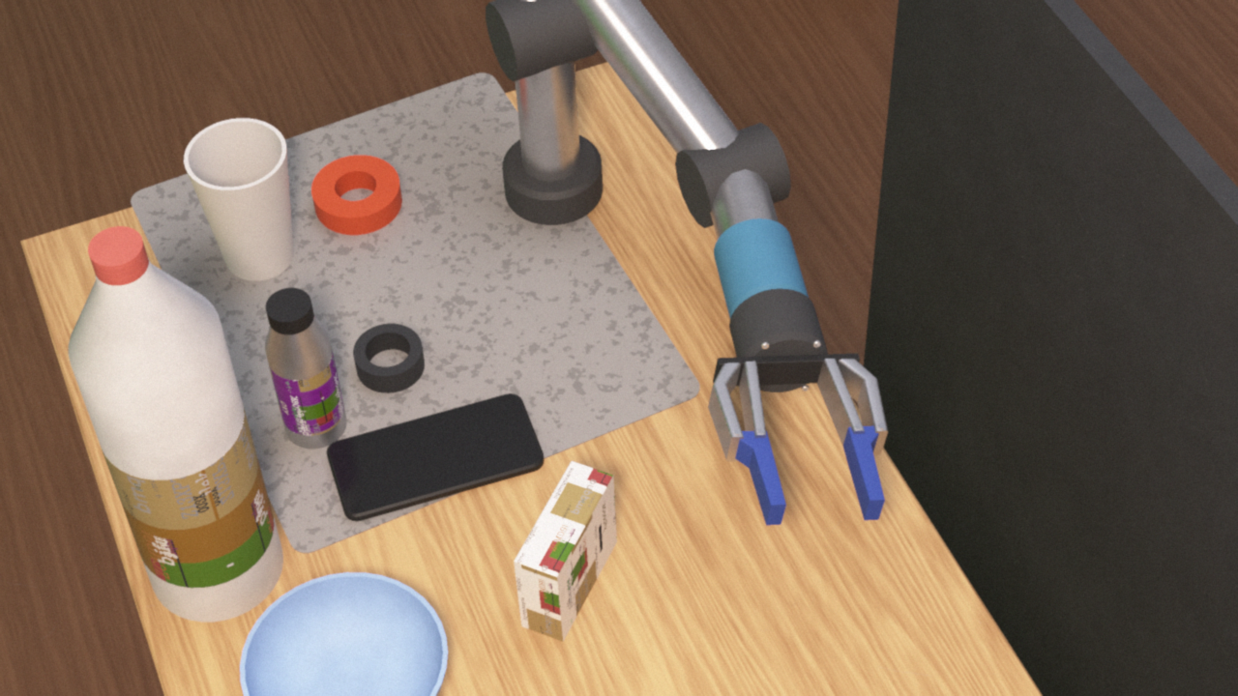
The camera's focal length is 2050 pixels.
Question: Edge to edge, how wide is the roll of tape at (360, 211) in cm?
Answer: About 7 centimeters.

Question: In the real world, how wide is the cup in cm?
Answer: About 6 centimeters.

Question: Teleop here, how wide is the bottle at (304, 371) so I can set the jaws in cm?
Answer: About 4 centimeters.

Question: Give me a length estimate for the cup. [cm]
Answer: About 12 centimeters.

